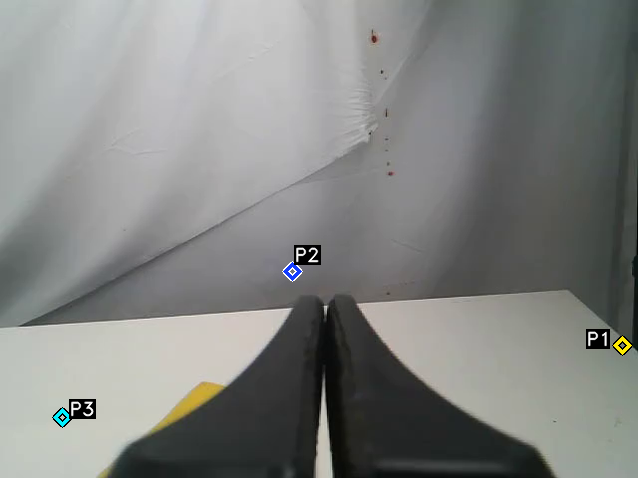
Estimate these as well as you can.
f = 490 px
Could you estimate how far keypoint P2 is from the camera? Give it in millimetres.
869 millimetres

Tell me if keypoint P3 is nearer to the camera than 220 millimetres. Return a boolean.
false

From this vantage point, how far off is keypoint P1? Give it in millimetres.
540 millimetres

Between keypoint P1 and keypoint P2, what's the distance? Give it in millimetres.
502 millimetres

